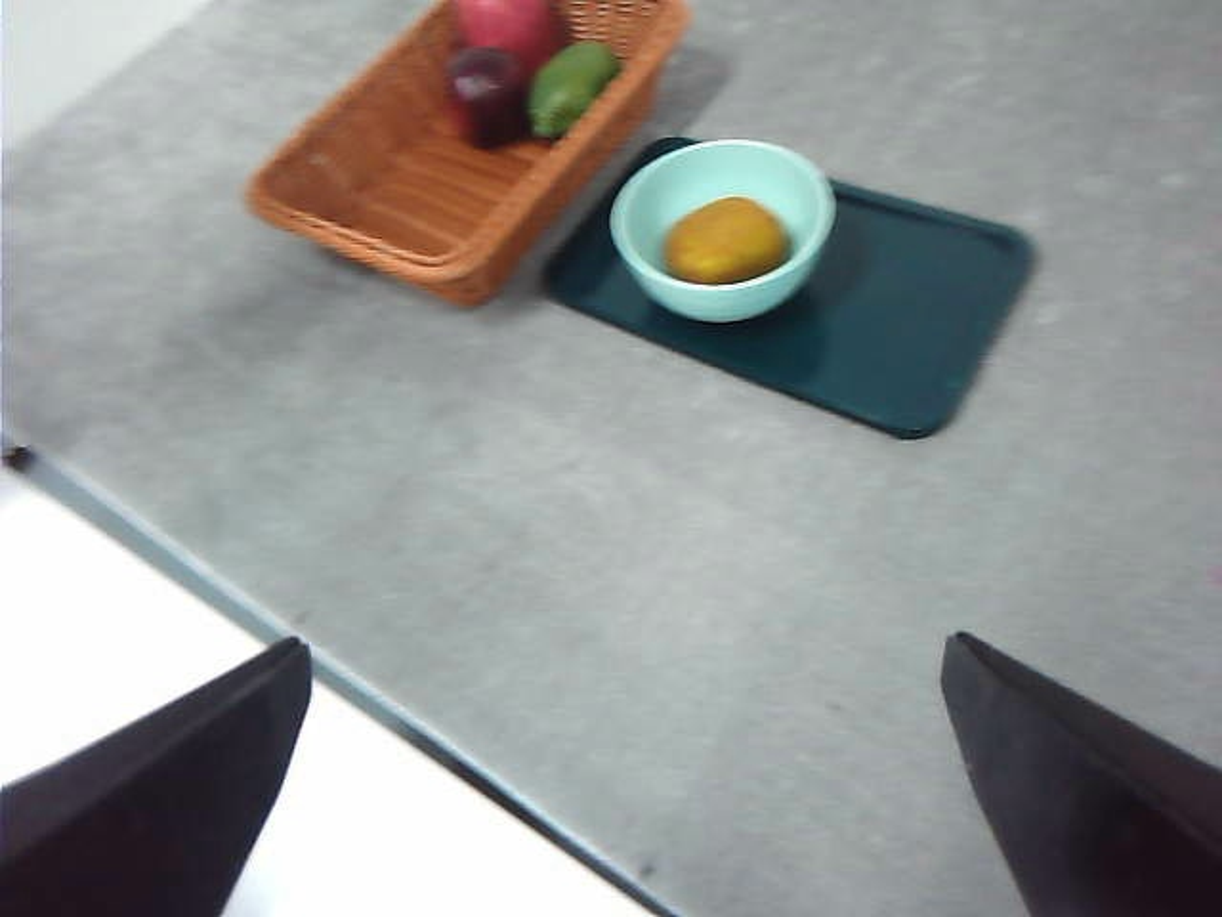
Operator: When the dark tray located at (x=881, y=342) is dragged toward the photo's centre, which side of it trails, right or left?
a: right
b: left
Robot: a
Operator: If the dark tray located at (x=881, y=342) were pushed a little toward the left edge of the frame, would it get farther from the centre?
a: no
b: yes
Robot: a
